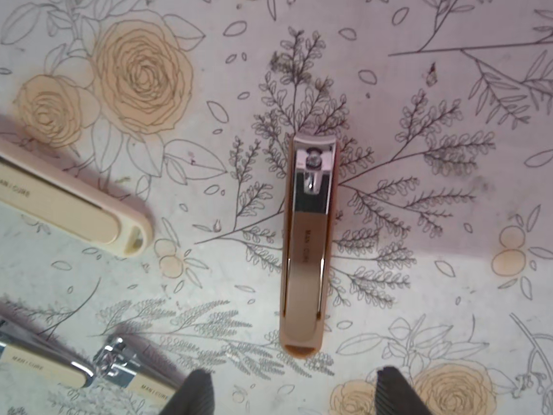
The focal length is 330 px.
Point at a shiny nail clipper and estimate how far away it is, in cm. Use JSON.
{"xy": [312, 176], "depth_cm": 11.4}
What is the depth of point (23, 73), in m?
0.128
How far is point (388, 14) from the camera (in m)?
0.115
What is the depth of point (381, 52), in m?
0.117
